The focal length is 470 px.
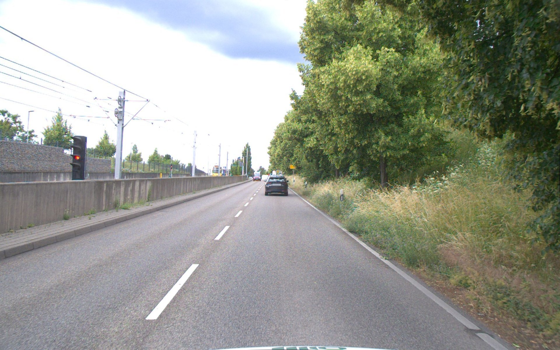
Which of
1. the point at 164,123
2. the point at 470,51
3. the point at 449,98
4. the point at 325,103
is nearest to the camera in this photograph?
the point at 470,51

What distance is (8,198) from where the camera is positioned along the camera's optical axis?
1012 centimetres

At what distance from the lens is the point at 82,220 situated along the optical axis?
13.3m

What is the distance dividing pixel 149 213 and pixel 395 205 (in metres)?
10.8

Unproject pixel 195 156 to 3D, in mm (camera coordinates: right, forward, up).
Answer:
(-11817, 62395, 1931)

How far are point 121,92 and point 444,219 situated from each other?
27.9 m

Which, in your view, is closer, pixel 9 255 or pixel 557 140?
pixel 557 140

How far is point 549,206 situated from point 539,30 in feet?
9.64

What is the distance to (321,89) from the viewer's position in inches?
729

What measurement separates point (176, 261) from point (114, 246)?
7.79 feet

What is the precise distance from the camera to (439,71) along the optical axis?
233 inches

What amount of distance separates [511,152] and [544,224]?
1095 mm

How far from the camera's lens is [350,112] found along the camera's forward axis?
15.7m

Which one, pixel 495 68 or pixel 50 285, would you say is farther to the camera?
pixel 50 285

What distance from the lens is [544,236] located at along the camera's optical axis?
19.6 ft

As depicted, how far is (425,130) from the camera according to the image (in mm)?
16403

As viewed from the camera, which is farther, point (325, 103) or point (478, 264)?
point (325, 103)

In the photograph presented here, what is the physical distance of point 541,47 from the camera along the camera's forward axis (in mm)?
4852

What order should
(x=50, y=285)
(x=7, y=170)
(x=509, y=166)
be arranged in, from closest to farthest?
1. (x=50, y=285)
2. (x=509, y=166)
3. (x=7, y=170)

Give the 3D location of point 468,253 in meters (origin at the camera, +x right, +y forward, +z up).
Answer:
(2.88, 7.35, -1.22)

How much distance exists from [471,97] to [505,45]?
65 cm

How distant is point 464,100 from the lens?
573 centimetres

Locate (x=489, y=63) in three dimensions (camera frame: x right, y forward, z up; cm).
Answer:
(246, 565, 124)
